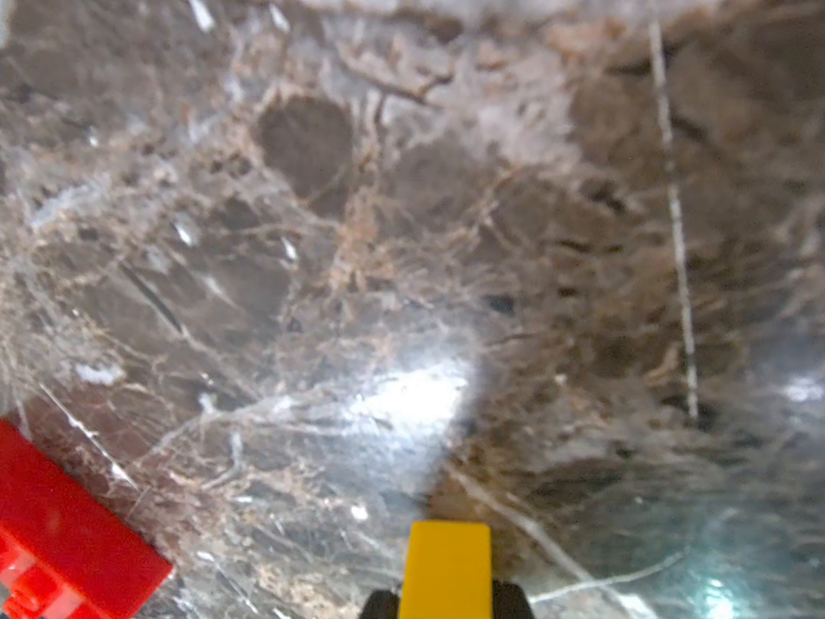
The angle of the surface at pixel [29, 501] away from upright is 3 degrees.
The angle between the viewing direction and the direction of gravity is 33 degrees.
